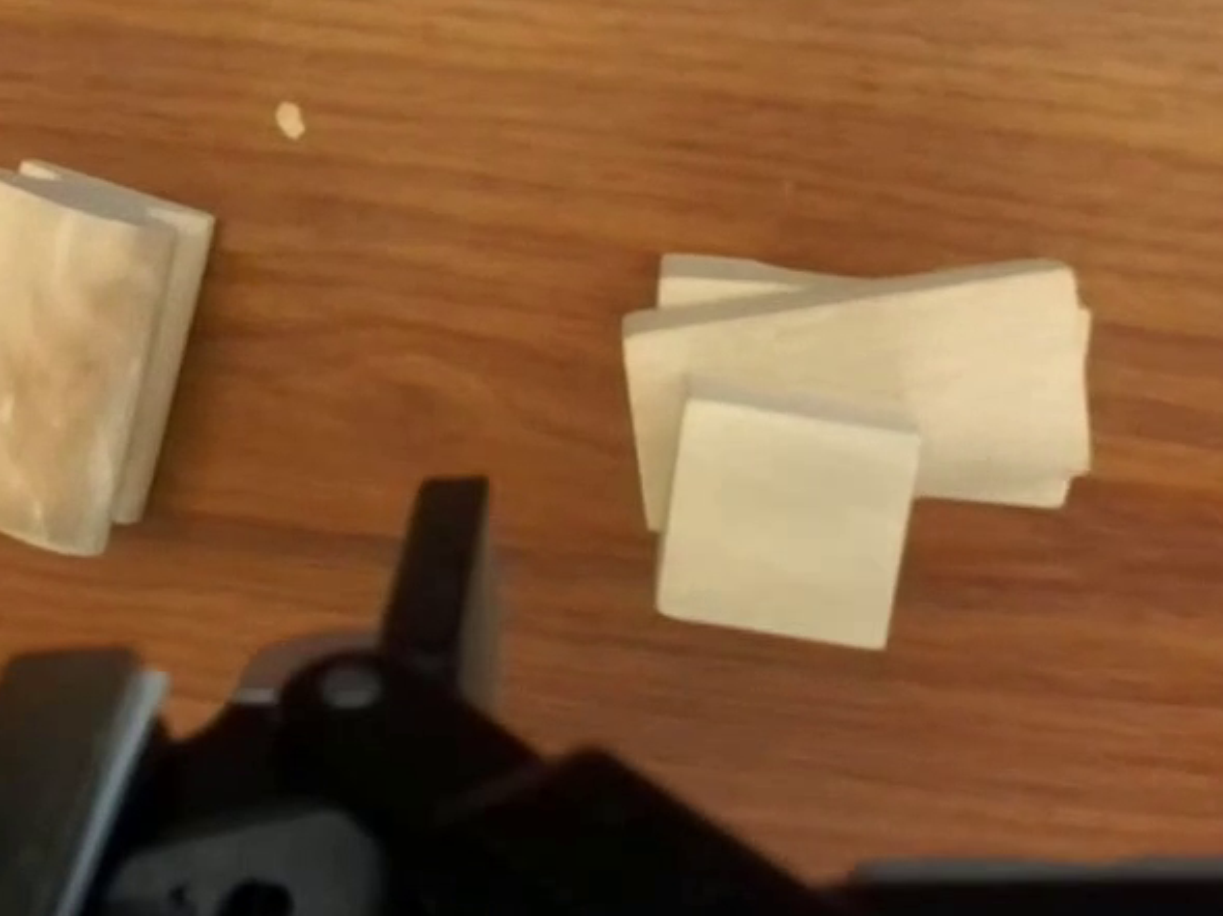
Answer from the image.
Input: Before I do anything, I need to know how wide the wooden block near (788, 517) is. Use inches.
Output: around 1.3 in
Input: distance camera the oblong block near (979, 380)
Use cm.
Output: around 22.1 cm
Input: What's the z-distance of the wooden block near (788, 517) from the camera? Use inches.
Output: around 8.5 in
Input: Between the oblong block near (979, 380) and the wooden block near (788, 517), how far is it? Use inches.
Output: around 1.4 in
